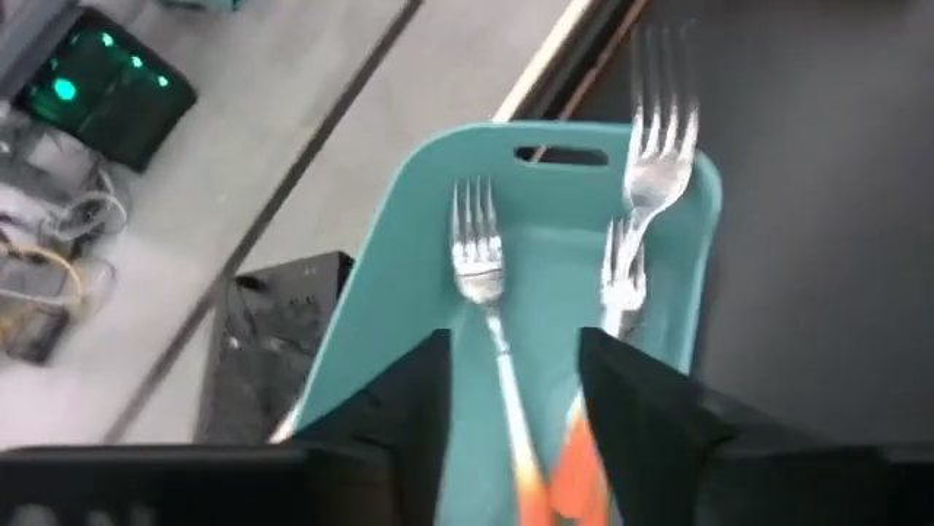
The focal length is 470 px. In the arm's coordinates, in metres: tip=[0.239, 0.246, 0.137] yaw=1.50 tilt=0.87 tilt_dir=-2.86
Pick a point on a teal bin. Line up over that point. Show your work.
Teal bin: at (559, 202)
Where the gripper would land: (604, 424)
Gap right in the image: about -0.007 m
Gap up in the image: about 0.110 m
Image right, in the arm's axes = (cos(yaw), sin(yaw)) = (cos(1.50), sin(1.50)) = (0.071, 0.997)
Image up, in the arm's axes = (-sin(yaw), cos(yaw)) = (-0.997, 0.071)
Move = gap right * image right + gap up * image up = -0.007 * (0.071, 0.997) + 0.110 * (-0.997, 0.071) = (-0.110, 0.001) m
New position = tip + move = (0.239, 0.246) + (-0.110, 0.001) = (0.129, 0.247) m
Length of the move = sqrt((-0.110)^2 + 0.001^2) = 0.110 m
Lined up already (within 0.02 m)? 0.110 >= 0.02, so no
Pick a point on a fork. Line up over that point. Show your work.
Fork: at (477, 262)
Where the gripper would land: (604, 424)
Gap right in the image: about -0.055 m
Gap up in the image: about 0.086 m
Image right, in the arm's axes = (cos(yaw), sin(yaw)) = (cos(1.50), sin(1.50)) = (0.071, 0.997)
Image up, in the arm's axes = (-sin(yaw), cos(yaw)) = (-0.997, 0.071)
Move = gap right * image right + gap up * image up = -0.055 * (0.071, 0.997) + 0.086 * (-0.997, 0.071) = (-0.090, -0.049) m
New position = tip + move = (0.239, 0.246) + (-0.090, -0.049) = (0.149, 0.197) m
Length of the move = sqrt((-0.090)^2 + (-0.049)^2) = 0.102 m
Lined up already (within 0.02 m)? 0.102 >= 0.02, so no
